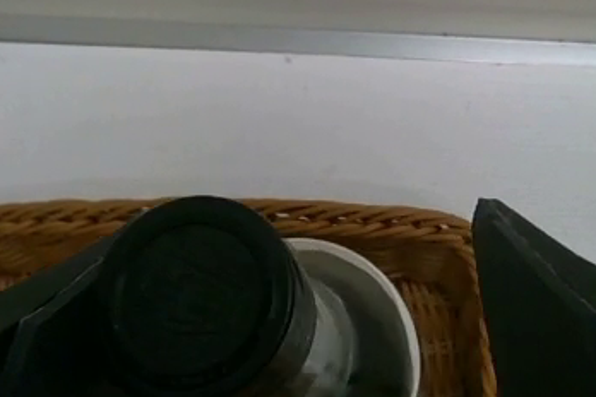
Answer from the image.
Which way is the black-capped dark bottle at (209,307), left or right of the gripper jaws? Hmm, left.
